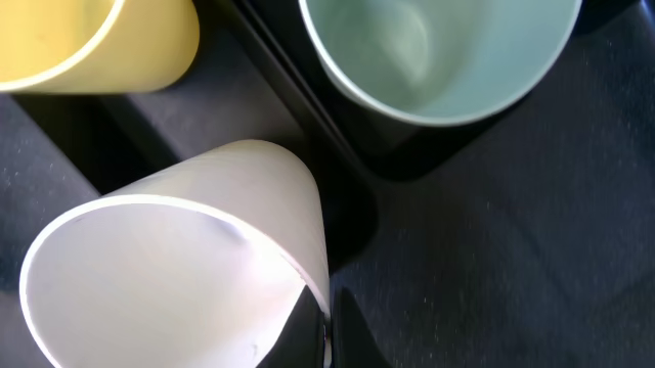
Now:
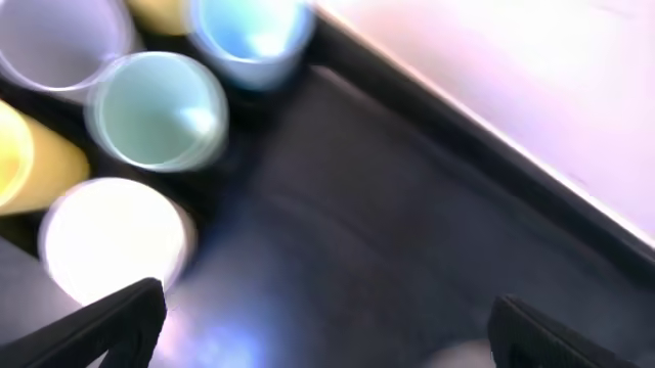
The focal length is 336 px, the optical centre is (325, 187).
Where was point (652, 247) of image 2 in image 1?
out of view
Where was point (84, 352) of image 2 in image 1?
on the gripper
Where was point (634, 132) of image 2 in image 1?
out of view
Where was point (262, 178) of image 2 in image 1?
[489, 154]
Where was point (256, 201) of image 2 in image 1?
[464, 189]
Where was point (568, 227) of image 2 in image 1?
out of view
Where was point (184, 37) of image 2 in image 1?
out of view
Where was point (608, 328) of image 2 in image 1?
out of view
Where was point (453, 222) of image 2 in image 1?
out of view
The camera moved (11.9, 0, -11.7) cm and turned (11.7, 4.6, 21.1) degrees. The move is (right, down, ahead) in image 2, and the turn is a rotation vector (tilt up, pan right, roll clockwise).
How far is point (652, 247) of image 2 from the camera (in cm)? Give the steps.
In image 1: out of view, so can't triangulate
Depth ≈ 30.0 cm
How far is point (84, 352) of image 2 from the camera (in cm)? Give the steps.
In image 1: it moves with the camera, so can't triangulate
Depth ≈ 6.6 cm
